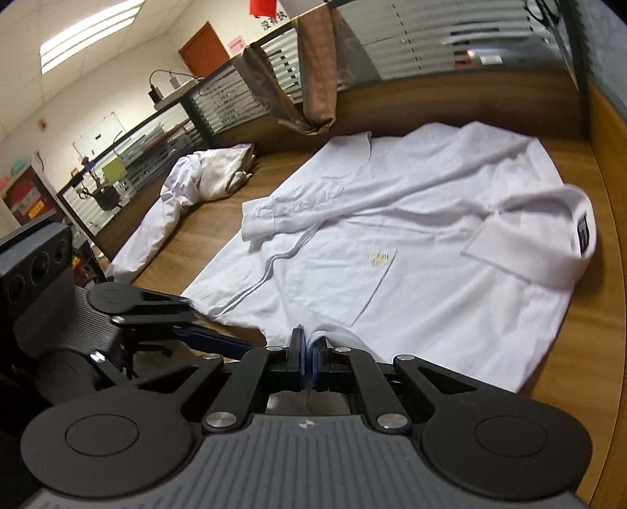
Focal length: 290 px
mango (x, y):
mango not found
camera depth of the white long-sleeved shirt @ (412, 235):
14 in
pixel of the brown cloth:
(314, 78)
true distance the wooden desk @ (204, 239) to the point at (472, 161):
23 in
